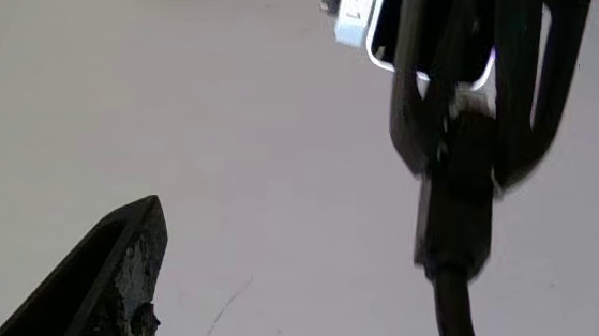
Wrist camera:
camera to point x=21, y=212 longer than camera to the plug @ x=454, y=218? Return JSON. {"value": true}
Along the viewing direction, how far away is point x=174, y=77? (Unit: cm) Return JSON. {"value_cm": 51.9}
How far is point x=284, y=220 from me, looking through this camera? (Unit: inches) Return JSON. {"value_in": 18.0}
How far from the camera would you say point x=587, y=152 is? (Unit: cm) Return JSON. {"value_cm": 52.7}
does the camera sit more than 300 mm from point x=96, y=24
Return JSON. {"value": true}
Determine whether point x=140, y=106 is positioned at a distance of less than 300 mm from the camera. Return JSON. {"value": false}
